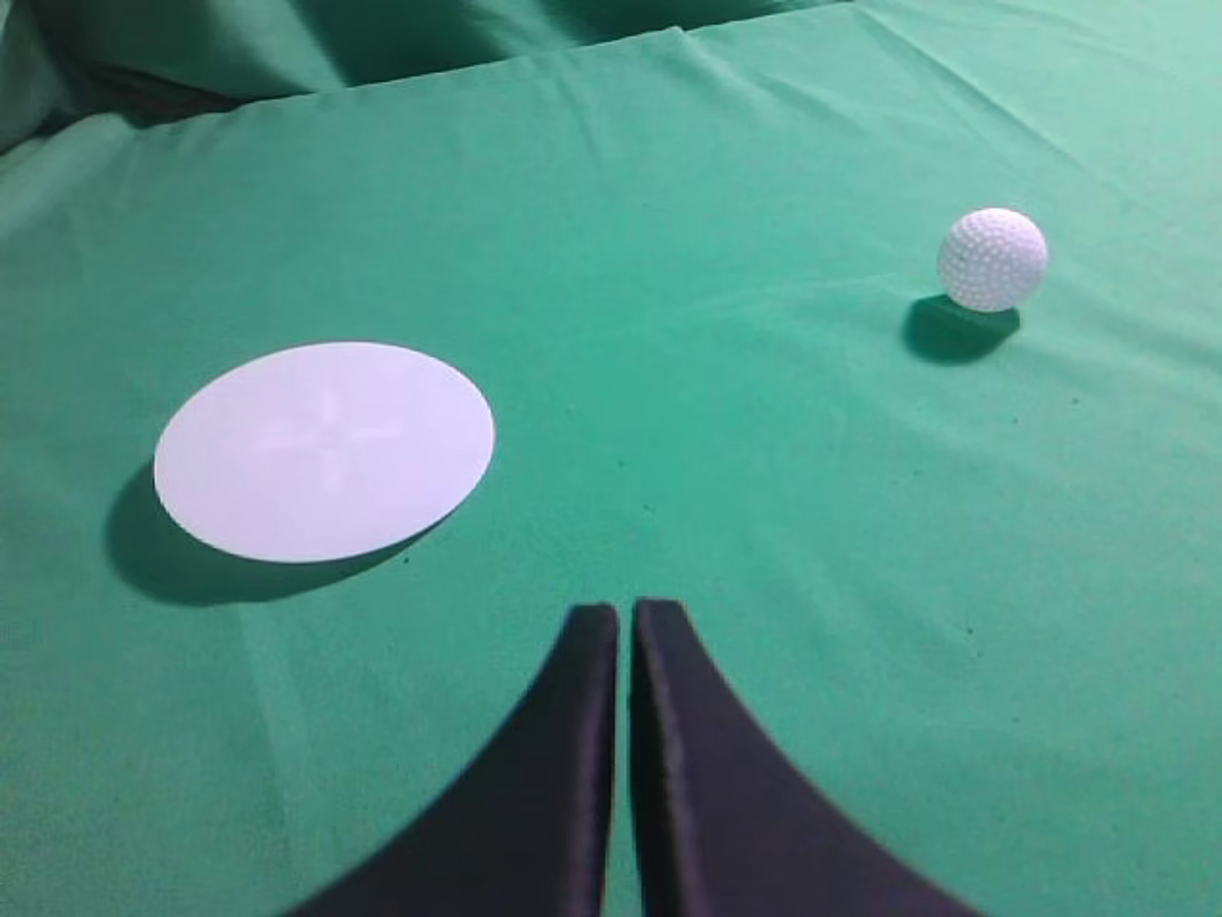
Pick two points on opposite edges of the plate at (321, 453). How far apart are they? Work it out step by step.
Real span ≈ 11.5 cm
Opposite edges: (156, 486), (491, 418)
Span in the image = √((491 − 156)² + (486 − 418)²) = 342 px
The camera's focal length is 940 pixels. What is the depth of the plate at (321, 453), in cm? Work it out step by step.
Distance = focal length × real span ÷ span in the image = 940 × 11.5 ÷ 342 = 31.6 cm
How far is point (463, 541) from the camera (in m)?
0.308
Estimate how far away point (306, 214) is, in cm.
50.8
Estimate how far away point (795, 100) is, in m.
0.559
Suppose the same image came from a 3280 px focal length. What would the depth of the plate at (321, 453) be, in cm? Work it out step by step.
Distance = focal length × real span ÷ span in the image = 3280 × 11.5 ÷ 342 = 110.3 cm
